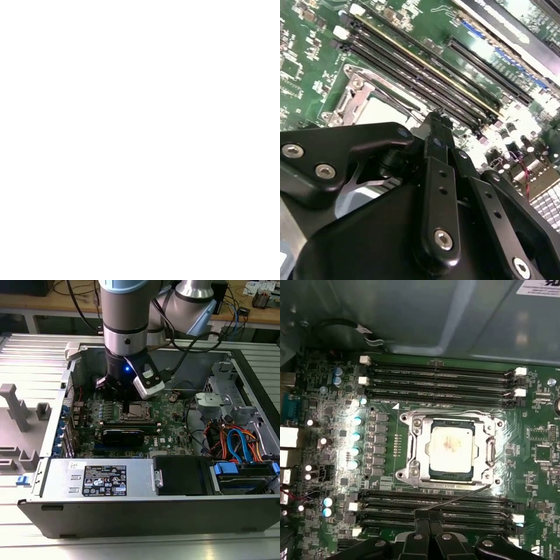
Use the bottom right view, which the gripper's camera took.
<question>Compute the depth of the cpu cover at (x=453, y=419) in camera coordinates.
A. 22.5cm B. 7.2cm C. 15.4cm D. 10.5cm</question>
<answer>A</answer>
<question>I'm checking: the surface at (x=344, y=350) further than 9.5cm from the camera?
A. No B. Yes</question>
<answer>B</answer>
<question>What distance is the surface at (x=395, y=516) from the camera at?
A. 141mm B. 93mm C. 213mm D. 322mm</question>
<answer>C</answer>
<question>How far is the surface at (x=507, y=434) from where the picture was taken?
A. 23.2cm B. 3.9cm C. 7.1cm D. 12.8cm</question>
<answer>A</answer>
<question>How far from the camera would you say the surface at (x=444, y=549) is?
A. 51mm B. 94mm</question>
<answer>B</answer>
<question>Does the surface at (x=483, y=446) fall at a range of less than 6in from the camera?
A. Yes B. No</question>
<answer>B</answer>
